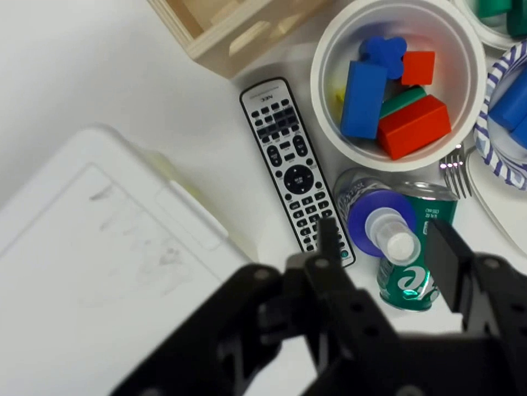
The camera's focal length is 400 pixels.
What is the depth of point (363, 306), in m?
0.097
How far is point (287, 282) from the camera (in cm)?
12.4
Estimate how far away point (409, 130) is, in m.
0.359
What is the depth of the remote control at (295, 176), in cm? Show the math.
Real span ≈ 5.1 cm
Endpoints: (274, 185), (319, 168)
Apparent span = √((319 - 274)² + (185 - 168)²) = 48 px
Distance from the camera = focal length × real span / apparent span = 400 × 5.1 / 48 = 42.5 cm
